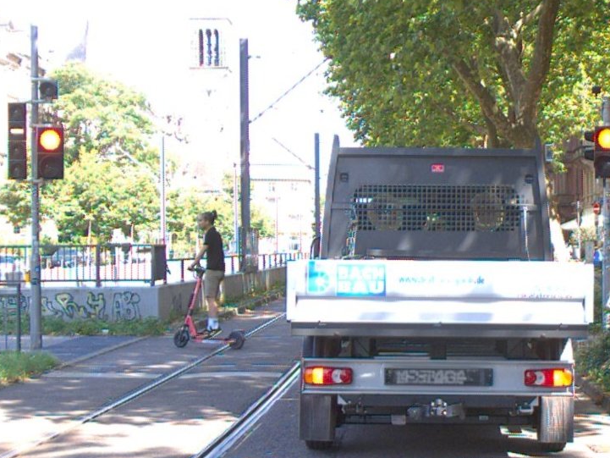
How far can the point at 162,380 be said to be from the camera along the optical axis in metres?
16.0

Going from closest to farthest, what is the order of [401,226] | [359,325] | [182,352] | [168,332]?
1. [359,325]
2. [401,226]
3. [182,352]
4. [168,332]

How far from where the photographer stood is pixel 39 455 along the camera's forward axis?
10.2 meters

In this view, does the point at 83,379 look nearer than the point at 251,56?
Yes

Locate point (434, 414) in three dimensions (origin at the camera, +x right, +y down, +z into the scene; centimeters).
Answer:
(88, 120, 924)

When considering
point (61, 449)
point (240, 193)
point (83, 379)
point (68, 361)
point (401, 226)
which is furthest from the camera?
point (240, 193)

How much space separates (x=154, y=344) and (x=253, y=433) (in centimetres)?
1047

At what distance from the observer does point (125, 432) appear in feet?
37.6

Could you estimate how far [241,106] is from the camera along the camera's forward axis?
39.1 metres

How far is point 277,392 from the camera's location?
48.0 ft

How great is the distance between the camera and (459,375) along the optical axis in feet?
31.3

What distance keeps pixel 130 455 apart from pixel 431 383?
2288 millimetres

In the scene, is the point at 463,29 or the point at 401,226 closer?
the point at 401,226

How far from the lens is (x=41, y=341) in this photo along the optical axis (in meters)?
20.6

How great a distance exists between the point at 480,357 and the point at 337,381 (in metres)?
1.35

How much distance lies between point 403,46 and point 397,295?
1827 cm

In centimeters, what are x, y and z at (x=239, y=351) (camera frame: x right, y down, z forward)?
(-94, 169, 1985)

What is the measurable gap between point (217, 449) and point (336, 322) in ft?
6.43

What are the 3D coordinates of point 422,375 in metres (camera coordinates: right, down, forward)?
(0.83, 0.98, 9.58)

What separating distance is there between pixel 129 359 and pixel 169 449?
876 cm

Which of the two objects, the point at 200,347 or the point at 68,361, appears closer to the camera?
the point at 68,361

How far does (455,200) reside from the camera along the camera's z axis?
11.6 metres

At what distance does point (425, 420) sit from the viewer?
1039cm
